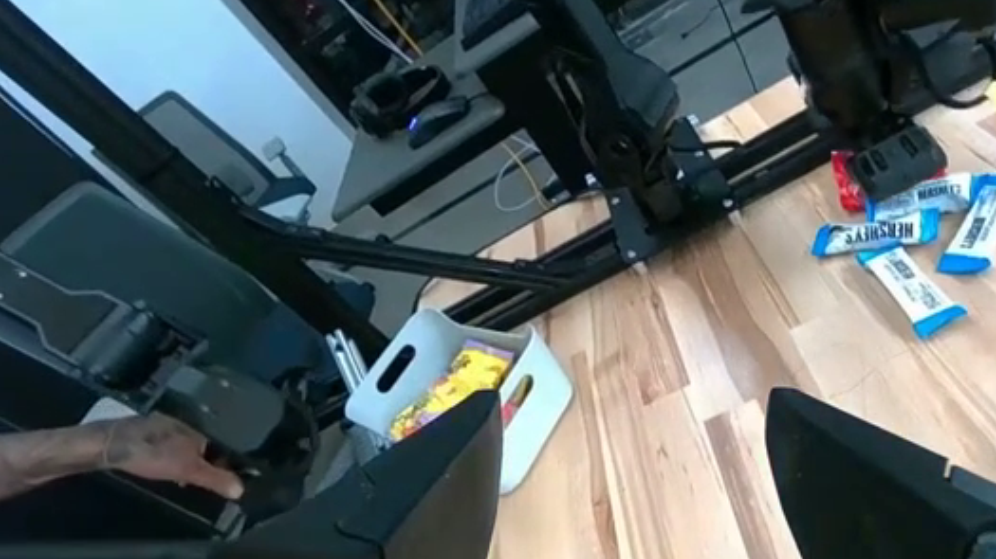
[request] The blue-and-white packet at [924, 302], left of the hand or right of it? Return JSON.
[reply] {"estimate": "right"}
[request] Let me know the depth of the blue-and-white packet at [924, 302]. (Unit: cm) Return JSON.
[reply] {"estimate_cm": 43.6}
